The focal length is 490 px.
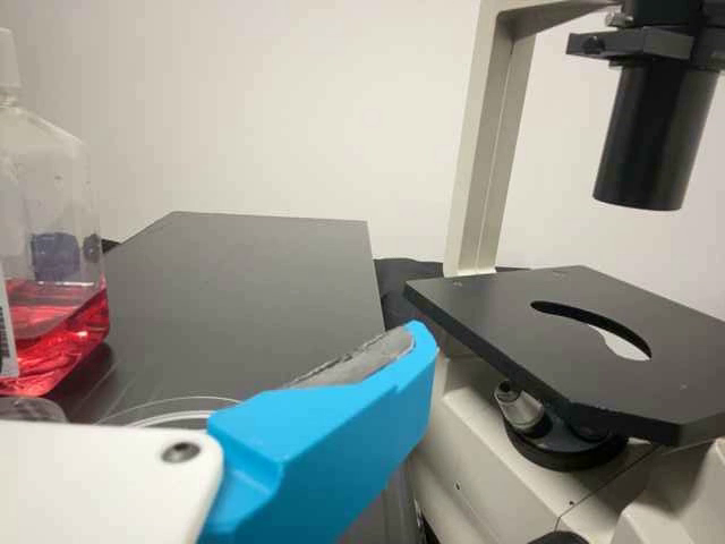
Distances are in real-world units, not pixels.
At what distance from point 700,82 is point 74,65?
111.6 cm

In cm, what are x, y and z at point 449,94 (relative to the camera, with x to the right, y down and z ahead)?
(17.0, -35.1, 98.6)

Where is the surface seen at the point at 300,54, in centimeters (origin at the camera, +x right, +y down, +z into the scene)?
(-12.4, -42.7, 97.9)

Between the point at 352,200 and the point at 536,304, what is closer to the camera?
the point at 536,304

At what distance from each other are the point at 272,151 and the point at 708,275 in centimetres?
99.7

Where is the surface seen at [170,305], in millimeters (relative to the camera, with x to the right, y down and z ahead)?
(-151, 27, 388)

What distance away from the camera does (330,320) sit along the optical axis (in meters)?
0.38

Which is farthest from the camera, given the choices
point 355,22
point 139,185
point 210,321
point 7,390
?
point 139,185

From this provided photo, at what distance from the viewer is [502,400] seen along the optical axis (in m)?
0.32

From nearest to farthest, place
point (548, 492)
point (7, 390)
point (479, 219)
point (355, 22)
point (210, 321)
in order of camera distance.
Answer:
point (7, 390)
point (548, 492)
point (210, 321)
point (479, 219)
point (355, 22)

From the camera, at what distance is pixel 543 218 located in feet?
3.56

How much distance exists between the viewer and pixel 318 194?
3.492 ft

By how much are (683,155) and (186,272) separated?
1.288 ft

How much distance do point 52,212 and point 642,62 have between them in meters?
0.32

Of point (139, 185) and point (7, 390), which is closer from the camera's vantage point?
point (7, 390)

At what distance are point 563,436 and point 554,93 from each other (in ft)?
2.83

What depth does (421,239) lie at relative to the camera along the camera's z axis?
1093 mm

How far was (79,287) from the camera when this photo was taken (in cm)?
28.5

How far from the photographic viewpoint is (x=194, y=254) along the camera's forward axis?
512 mm

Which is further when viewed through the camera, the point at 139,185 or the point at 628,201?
the point at 139,185

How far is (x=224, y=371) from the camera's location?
0.30 m

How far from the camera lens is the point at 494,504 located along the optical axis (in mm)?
360

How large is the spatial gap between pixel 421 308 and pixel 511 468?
0.12 meters
